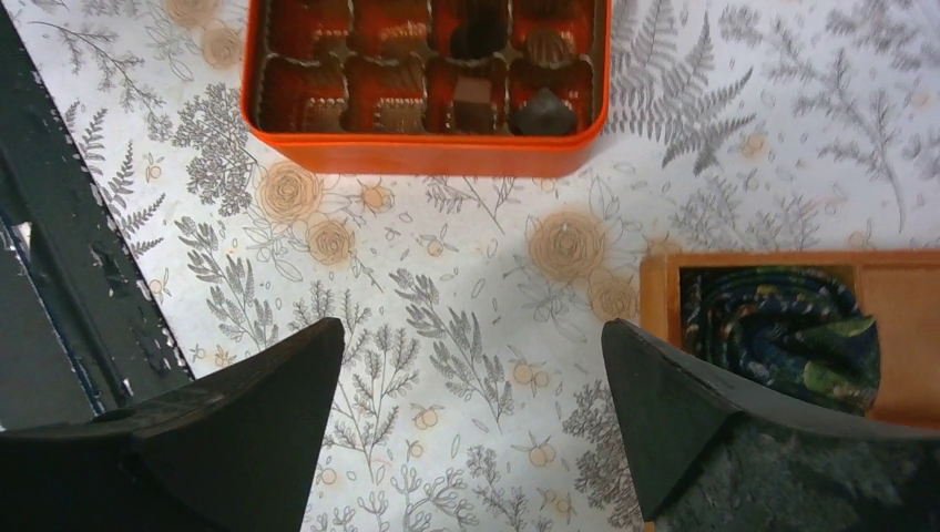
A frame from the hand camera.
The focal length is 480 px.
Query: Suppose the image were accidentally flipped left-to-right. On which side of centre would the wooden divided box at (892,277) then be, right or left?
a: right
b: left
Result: b
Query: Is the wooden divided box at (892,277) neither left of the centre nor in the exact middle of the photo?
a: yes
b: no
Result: a
